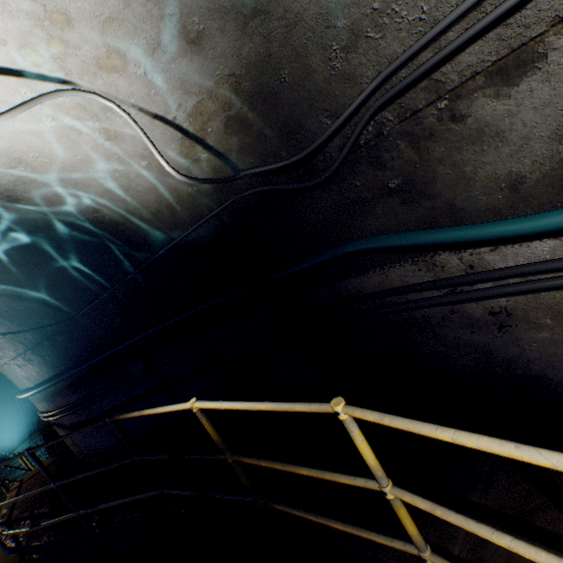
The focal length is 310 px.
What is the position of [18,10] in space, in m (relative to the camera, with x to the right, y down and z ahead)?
(-1.34, -1.37, 1.51)

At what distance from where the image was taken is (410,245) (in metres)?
2.18

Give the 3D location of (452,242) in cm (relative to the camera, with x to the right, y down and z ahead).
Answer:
(107, -25, 201)

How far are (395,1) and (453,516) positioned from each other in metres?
2.27

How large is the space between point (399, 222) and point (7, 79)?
2.70 meters

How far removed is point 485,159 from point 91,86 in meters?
2.46

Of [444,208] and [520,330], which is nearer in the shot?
[444,208]

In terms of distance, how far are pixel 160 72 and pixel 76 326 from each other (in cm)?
389

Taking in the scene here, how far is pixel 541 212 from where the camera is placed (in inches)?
69.0

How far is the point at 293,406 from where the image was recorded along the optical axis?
1.68m

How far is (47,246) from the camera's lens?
11.6 ft

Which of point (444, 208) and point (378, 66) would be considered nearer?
point (378, 66)

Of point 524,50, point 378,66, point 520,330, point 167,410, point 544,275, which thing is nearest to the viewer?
point 524,50

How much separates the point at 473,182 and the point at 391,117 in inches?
24.3

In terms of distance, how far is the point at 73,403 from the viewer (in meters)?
4.92

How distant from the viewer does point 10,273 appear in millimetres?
3762

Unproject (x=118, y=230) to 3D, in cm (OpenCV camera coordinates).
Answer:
(-182, -57, 341)

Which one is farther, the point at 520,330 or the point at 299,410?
the point at 520,330

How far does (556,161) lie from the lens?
1.59 metres

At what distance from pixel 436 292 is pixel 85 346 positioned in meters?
4.72

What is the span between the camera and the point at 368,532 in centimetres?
191

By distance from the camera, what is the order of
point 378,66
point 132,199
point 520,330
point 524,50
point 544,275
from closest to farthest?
point 524,50 < point 378,66 < point 544,275 < point 520,330 < point 132,199

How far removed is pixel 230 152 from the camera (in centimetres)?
243
